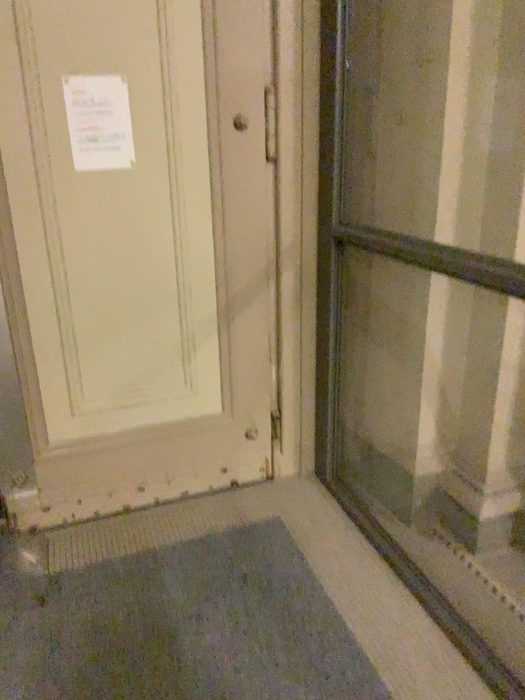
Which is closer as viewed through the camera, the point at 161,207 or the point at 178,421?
the point at 161,207

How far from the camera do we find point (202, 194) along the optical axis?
2172 mm

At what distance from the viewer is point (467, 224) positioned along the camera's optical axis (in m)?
2.03

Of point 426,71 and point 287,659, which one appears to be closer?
point 287,659

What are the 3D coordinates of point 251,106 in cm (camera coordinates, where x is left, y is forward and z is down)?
(4, 213, -87)

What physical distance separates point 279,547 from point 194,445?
56cm

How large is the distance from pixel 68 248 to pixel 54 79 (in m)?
0.56

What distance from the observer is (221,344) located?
2.38 meters

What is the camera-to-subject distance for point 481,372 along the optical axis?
212 centimetres

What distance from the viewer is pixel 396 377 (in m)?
2.31

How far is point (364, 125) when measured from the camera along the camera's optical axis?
7.37ft

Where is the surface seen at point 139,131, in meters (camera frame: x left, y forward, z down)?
(0.43, 2.03, -0.74)

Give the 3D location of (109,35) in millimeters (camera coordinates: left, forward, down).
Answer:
(500, 1908, -1008)

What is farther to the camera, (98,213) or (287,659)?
(98,213)

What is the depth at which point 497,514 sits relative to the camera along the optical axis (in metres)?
2.14

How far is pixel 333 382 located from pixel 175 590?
1105 mm

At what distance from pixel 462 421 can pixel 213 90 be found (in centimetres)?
153

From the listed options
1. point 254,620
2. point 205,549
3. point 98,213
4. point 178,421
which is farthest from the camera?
point 178,421

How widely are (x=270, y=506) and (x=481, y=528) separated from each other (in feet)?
2.76

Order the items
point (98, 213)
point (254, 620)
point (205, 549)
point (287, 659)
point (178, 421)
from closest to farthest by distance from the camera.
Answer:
point (287, 659) < point (254, 620) < point (98, 213) < point (205, 549) < point (178, 421)

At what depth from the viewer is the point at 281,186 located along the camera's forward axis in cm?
227

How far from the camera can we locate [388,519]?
2.38m

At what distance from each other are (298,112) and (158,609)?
1834mm
